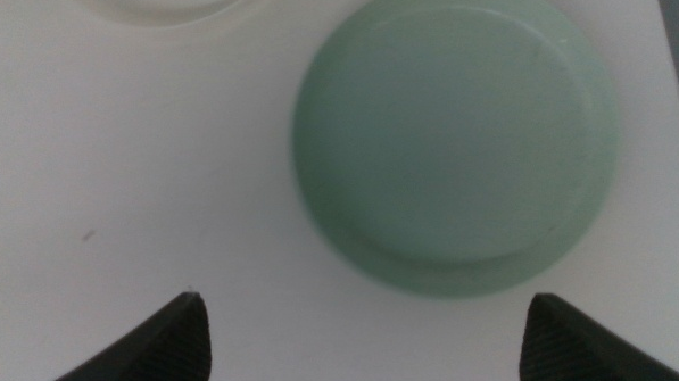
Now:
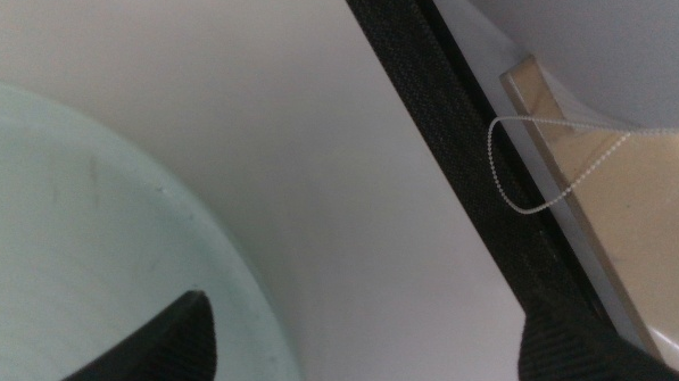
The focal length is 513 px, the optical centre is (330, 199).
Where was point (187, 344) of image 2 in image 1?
on the gripper
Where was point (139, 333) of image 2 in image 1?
on the gripper
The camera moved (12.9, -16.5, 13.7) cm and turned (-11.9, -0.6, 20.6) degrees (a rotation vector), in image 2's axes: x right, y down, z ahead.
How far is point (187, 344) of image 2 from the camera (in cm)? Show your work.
In image 1: it moves with the camera, so can't triangulate
Estimated depth: about 10.1 cm
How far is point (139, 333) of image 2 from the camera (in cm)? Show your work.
In image 1: it moves with the camera, so can't triangulate
Estimated depth: about 9.5 cm
